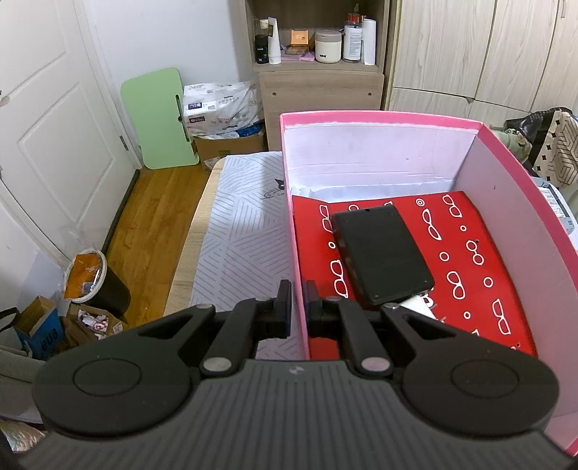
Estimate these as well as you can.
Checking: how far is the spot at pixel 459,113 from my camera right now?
Roughly 88.5 centimetres from the viewpoint.
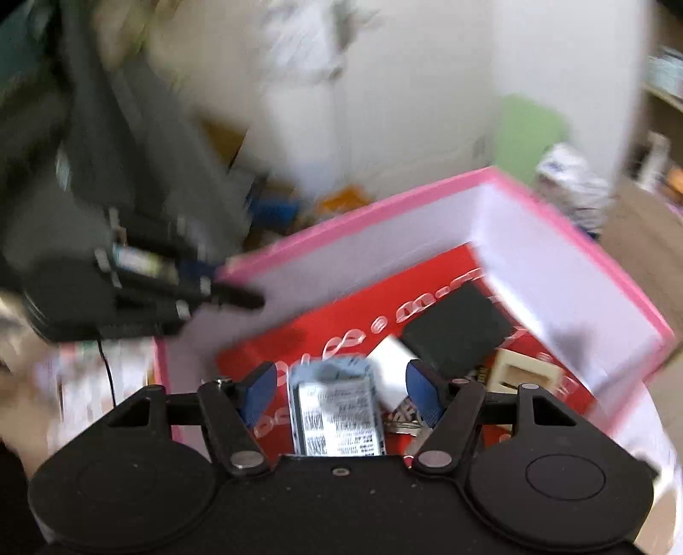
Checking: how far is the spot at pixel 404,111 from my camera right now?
Roughly 118.6 centimetres from the viewpoint.
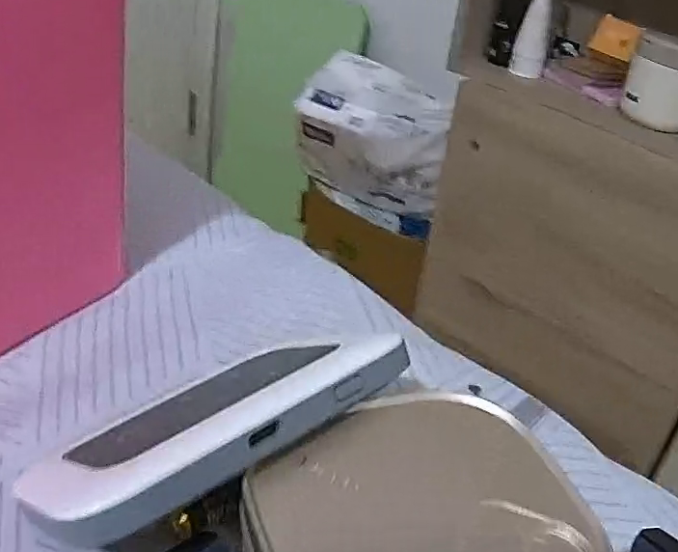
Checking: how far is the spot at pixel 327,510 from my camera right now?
Roughly 14.0 centimetres from the viewpoint.
